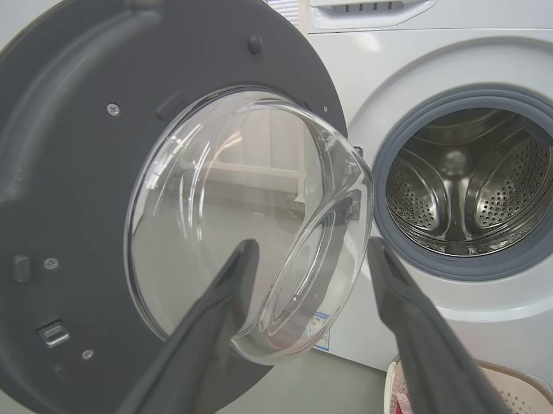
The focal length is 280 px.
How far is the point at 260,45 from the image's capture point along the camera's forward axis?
0.25 m

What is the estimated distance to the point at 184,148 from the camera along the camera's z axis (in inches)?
8.30

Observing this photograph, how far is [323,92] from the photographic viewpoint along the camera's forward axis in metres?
0.34

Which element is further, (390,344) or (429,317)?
(390,344)

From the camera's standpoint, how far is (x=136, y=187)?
7.78 inches

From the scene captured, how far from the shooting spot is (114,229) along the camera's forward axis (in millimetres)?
192

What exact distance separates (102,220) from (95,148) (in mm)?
44

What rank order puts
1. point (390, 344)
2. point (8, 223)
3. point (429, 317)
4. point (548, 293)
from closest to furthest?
point (429, 317) < point (8, 223) < point (548, 293) < point (390, 344)

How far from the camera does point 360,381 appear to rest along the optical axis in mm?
609

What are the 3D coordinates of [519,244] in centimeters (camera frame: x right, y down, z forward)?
(40.8, 6.5, 42.0)

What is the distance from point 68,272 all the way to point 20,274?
0.02 metres

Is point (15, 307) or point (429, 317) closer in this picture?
point (429, 317)

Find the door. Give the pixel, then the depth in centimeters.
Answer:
(59, 201), 16.6 centimeters

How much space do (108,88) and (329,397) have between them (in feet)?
2.17

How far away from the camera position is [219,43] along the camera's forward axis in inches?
8.60

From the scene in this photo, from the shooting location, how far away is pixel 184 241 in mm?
219

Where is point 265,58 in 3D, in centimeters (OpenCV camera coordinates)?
(-0.9, -13.7, 25.8)

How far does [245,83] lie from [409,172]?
614 mm
